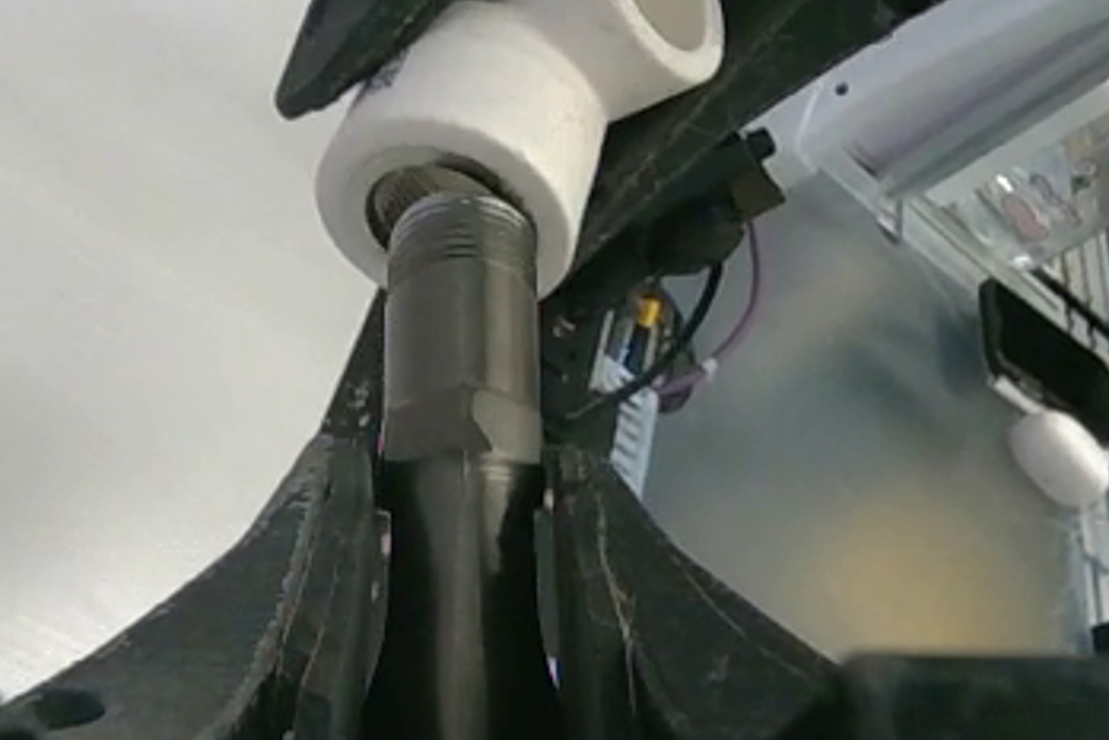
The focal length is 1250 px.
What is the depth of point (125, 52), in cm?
54.3
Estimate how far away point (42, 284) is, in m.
0.468
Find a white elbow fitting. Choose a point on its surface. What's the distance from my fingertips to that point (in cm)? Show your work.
Where the fingertips would meet: at (460, 458), depth: about 14.9 cm
White elbow fitting: at (595, 26), depth: about 17.3 cm
Forward = object depth - fingertip depth = 17.3 - 14.9 = 2.4 cm
Right of the fingertips: about 1.8 cm
Down from the fingertips: about -5.7 cm
Distance = sqrt(forward^2 + right^2 + down^2) = sqrt(2.4^2 + 1.8^2 + (-5.7)^2) = 6.4 cm
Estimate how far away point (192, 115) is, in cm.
55.0
